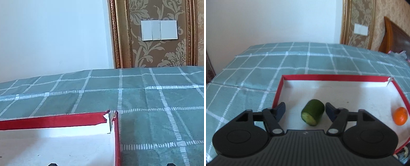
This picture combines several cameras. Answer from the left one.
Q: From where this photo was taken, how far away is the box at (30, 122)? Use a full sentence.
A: Looking through the camera, the box at (30, 122) is about 28.5 centimeters away.
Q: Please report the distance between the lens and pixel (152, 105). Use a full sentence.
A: From where the picture was taken, pixel (152, 105) is about 35.3 centimeters away.
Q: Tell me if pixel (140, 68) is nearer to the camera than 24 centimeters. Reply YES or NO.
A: NO
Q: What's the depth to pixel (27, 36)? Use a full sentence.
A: From the viewpoint of this photo, pixel (27, 36) is 80.4 centimeters away.
